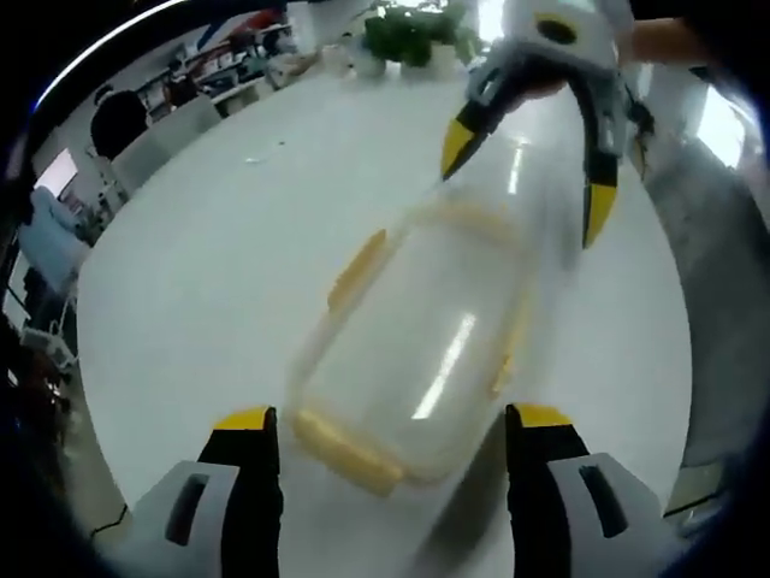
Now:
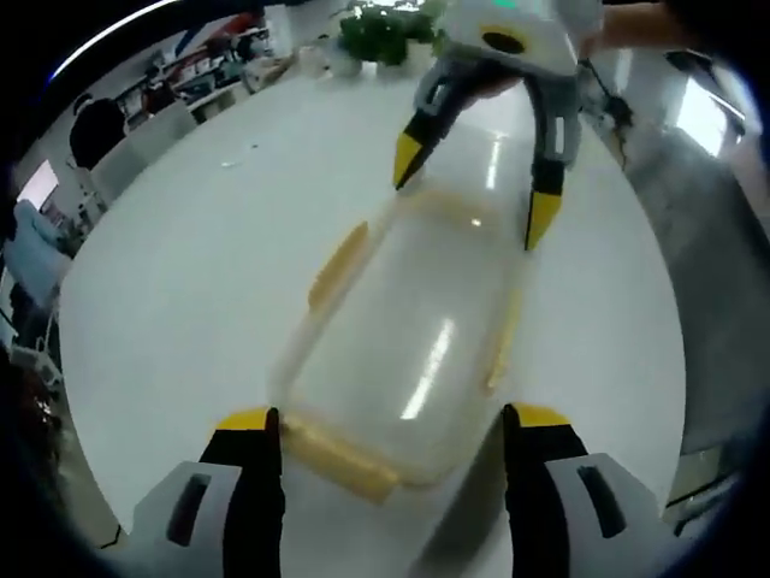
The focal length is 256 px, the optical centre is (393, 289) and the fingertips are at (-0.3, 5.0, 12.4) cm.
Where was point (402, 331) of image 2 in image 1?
[418, 333]
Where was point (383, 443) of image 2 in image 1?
[392, 439]
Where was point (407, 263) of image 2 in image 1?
[423, 267]
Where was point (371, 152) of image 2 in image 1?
[395, 155]
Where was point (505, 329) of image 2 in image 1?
[513, 334]
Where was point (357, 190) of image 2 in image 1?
[380, 194]
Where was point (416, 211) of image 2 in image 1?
[436, 217]
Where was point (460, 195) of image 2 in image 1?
[479, 201]
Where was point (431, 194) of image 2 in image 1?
[451, 200]
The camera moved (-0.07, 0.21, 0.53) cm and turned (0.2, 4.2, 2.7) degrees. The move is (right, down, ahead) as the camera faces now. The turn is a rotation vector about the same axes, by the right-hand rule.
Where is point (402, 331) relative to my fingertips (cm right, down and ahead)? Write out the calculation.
In image 1: (418, 333)
Lens distortion: small
Without the rotation = (418, 333) rotated by (-0.2, -4.2, -2.7) degrees = (401, 333)
Parallax in y = 333 − 331 = 2 px, too small to triangulate
Estimated depth ≈ 14.3 cm
Right of the camera = (x − centre x) × depth ÷ focal length = (402 − 393) × 14.3 ÷ 256 = 0.5 cm
Down from the camera = (y − centre y) × depth ÷ focal length = (331 − 289) × 14.3 ÷ 256 = 2.3 cm
From the fingertips = (right, down, depth) − fingertips = (0.5, 2.3, 14.3) − (-0.3, 5.0, 12.4) = (0.8, -2.7, 1.9) cm
Between the fingers? no
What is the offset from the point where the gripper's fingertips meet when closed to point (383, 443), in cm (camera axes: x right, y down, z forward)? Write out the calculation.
In image 1: (392, 439)
Lens distortion: too large to triangulate
Estimated depth ≈ 11.0 cm
Right of the camera ≈ -0.5 cm
Down from the camera ≈ 7.6 cm
From the fingertips = (right, down, depth) − fingertips = (-0.5, 7.6, 11.0) − (-0.3, 5.0, 12.4) = (-0.2, 2.6, -1.4) cm
Between the fingers? no
